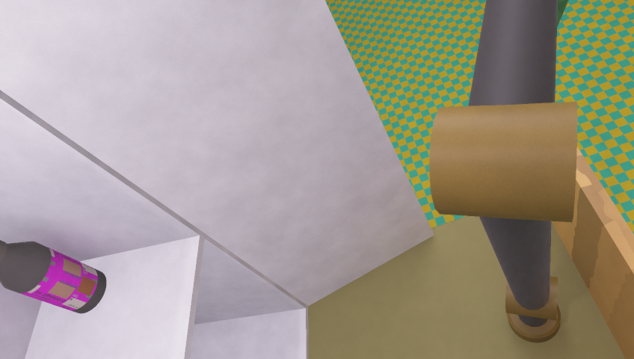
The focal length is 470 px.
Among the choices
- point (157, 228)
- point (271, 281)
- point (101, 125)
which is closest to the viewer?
point (101, 125)

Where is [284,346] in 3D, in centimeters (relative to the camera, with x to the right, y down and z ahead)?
(-5.5, 28.4, 79.5)

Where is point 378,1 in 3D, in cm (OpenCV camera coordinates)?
(29.6, -85.3, 224.7)

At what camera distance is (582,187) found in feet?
1.715

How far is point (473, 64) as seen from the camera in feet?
6.035

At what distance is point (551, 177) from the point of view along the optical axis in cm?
18.6

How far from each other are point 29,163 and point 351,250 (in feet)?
1.506

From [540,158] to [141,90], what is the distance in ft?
1.076

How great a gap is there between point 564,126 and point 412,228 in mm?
578

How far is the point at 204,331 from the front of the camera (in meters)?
0.870

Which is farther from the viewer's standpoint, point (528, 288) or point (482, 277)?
point (482, 277)

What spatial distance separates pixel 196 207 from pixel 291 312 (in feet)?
1.195

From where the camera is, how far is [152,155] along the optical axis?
1.496ft

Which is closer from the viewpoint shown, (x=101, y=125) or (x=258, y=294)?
(x=101, y=125)

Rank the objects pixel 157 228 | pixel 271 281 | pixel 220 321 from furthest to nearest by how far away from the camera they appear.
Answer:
pixel 220 321 > pixel 271 281 > pixel 157 228

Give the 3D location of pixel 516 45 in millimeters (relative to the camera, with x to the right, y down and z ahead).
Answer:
(100, -66, 233)

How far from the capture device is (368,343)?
29.64 inches

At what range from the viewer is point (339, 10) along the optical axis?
7.651 ft

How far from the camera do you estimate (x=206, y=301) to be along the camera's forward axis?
0.771 m

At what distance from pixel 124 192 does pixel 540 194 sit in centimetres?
40.6

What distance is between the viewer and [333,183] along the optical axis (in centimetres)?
59.2

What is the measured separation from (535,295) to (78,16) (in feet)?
1.546

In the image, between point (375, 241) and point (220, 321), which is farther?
point (220, 321)
